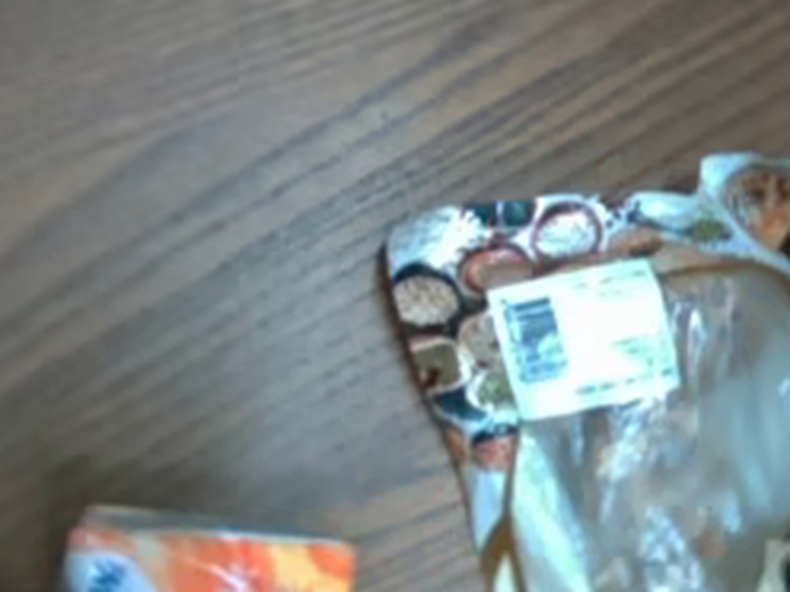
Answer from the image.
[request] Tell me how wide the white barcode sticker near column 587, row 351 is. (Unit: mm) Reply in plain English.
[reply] Around 49 mm across.
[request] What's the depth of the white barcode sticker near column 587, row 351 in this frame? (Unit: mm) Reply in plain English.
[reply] 299 mm, roughly.
